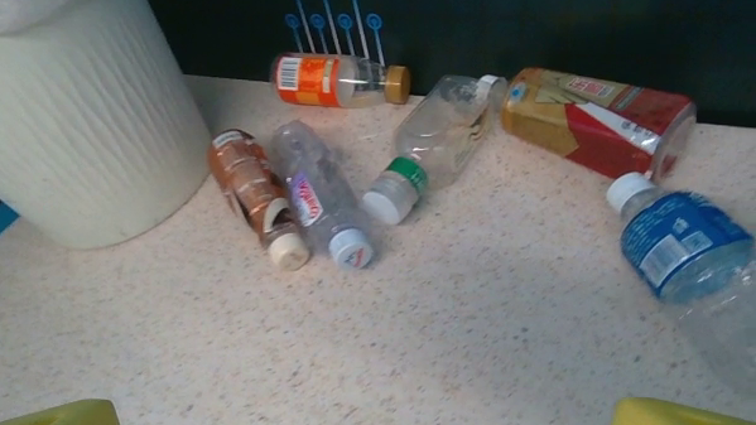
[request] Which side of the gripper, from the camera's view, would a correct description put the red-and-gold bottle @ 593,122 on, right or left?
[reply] right
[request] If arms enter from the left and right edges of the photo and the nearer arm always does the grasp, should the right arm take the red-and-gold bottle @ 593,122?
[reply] yes
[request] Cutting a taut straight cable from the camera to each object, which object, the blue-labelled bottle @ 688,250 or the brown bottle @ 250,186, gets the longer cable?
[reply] the brown bottle
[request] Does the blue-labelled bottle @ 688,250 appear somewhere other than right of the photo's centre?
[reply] no
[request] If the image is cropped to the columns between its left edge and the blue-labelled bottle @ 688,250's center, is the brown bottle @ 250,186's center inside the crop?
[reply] yes
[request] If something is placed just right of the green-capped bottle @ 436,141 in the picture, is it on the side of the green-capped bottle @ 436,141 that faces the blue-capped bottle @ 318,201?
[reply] no
